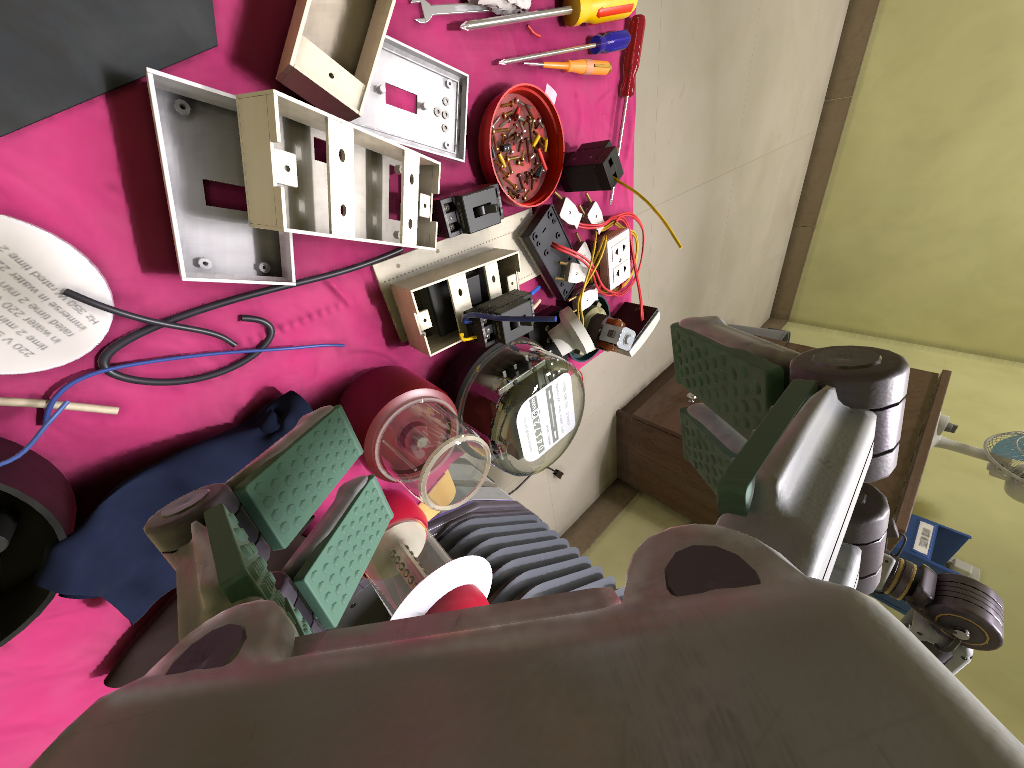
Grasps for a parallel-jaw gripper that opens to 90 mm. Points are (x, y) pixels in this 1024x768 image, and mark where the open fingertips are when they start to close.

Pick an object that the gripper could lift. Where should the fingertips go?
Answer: [[356, 118], [357, 254]]

